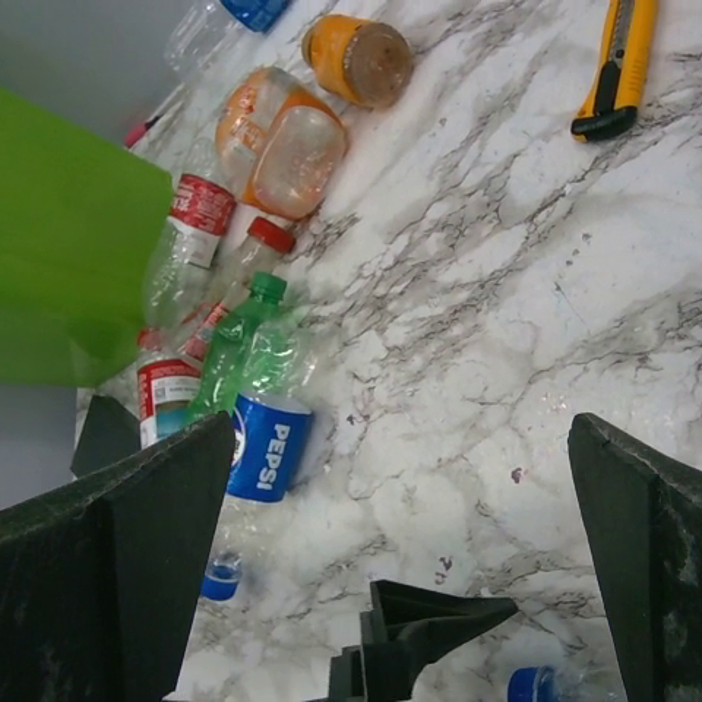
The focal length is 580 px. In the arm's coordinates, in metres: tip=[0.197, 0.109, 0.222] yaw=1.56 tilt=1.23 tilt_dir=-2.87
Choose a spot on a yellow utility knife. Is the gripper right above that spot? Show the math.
Yellow utility knife: at (607, 116)
Where the gripper would land: (657, 466)
Error right in the image ~ 0.003 m
Error up in the image ~ 0.206 m
Image right, in the arm's axes = (cos(yaw), sin(yaw)) = (cos(1.56), sin(1.56)) = (0.011, 1.000)
Image up, in the arm's axes = (-sin(yaw), cos(yaw)) = (-1.000, 0.011)
Move = error right * image right + error up * image up = 0.003 * (0.011, 1.000) + 0.206 * (-1.000, 0.011) = (-0.206, 0.005) m
Goal = tip + move = (0.197, 0.109) + (-0.206, 0.005) = (-0.009, 0.114) m
Length of the move = sqrt((-0.206)**2 + 0.005**2) = 0.206 m
Lined up (within 0.02 m)? 0.206 >= 0.02, so no
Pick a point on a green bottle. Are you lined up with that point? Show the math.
Green bottle: at (223, 366)
Where the gripper would land: (657, 466)
Error right in the image ~ -0.325 m
Error up in the image ~ 0.097 m
Image right, in the arm's axes = (cos(yaw), sin(yaw)) = (cos(1.56), sin(1.56)) = (0.011, 1.000)
Image up, in the arm's axes = (-sin(yaw), cos(yaw)) = (-1.000, 0.011)
Move = error right * image right + error up * image up = -0.325 * (0.011, 1.000) + 0.097 * (-1.000, 0.011) = (-0.101, -0.324) m
Goal = tip + move = (0.197, 0.109) + (-0.101, -0.324) = (0.096, -0.215) m
Length of the move = sqrt((-0.101)**2 + (-0.324)**2) = 0.339 m
Lined up (within 0.02 m)? 0.339 >= 0.02, so no
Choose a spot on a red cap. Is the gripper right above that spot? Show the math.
Red cap: at (262, 230)
Where the gripper would land: (657, 466)
Error right in the image ~ -0.303 m
Error up in the image ~ 0.223 m
Image right, in the arm's axes = (cos(yaw), sin(yaw)) = (cos(1.56), sin(1.56)) = (0.011, 1.000)
Image up, in the arm's axes = (-sin(yaw), cos(yaw)) = (-1.000, 0.011)
Move = error right * image right + error up * image up = -0.303 * (0.011, 1.000) + 0.223 * (-1.000, 0.011) = (-0.226, -0.301) m
Goal = tip + move = (0.197, 0.109) + (-0.226, -0.301) = (-0.029, -0.192) m
Length of the move = sqrt((-0.226)**2 + (-0.301)**2) = 0.376 m
Lined up (within 0.02 m)? 0.376 >= 0.02, so no
